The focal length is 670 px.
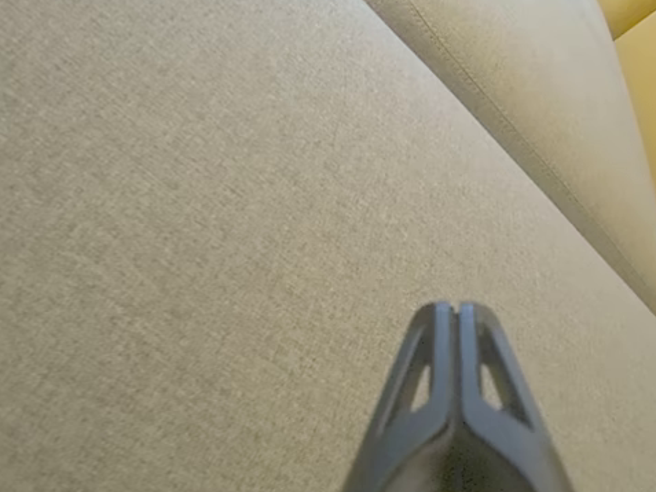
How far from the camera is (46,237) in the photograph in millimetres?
193

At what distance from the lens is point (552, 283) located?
1.276 ft

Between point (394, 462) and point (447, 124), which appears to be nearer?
point (394, 462)

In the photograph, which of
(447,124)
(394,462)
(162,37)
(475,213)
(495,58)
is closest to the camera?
(394,462)

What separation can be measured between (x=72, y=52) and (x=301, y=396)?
0.432 feet

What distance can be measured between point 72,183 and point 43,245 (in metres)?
0.02

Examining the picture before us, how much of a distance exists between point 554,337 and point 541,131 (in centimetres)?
37.4

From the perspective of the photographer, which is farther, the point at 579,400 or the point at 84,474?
the point at 579,400

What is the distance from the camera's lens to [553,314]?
36.6 cm

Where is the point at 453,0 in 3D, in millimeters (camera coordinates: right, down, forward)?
(123, -242, 655)

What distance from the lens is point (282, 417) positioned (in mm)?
212

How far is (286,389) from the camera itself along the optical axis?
21.7 centimetres

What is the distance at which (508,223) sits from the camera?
39.1 cm

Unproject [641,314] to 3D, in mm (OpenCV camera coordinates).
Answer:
(250, 54, 505)

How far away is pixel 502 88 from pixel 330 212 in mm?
440

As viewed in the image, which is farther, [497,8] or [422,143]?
[497,8]

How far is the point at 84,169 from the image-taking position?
211mm

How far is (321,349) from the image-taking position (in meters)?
0.23

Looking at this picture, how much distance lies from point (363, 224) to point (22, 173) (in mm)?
131

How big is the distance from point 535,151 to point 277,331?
50.7 cm

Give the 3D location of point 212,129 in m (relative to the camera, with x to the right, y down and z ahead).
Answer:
(-0.040, -0.042, 0.255)

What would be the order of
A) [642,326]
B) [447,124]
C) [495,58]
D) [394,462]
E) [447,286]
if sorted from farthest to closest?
[495,58] → [642,326] → [447,124] → [447,286] → [394,462]

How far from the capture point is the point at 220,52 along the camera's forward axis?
28.3 centimetres
